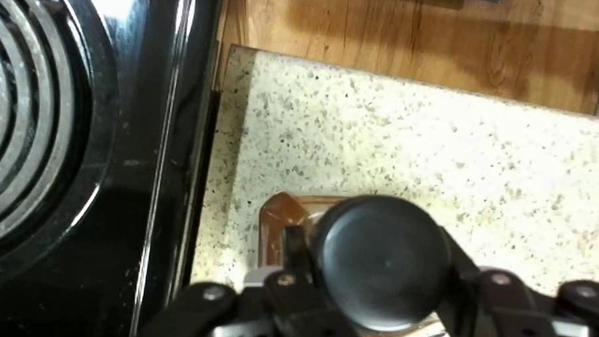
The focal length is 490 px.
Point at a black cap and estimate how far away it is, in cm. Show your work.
Pixel: (381, 264)
Endpoints: (330, 208), (433, 311)
Apparent size = sqrt((433 - 330)^2 + (311 - 208)^2) = 146 px
Physical size: about 4.3 cm
Depth = focal length * physical size / apparent size = 490 * 4.3 / 146 = 14.4 cm
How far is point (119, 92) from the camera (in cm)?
28.5
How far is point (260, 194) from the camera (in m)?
0.351
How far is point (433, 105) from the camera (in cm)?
35.3
